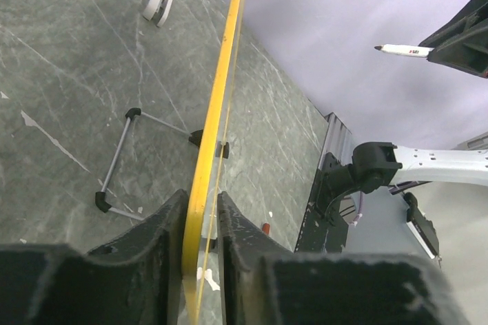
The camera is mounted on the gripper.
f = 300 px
Does the end effector need a leftward or rightward shift to align with the marker near <400, 49>?
right
How far is it, along the gripper's heading, from the fingertips to the marker near <400, 49>?
about 18.6 cm
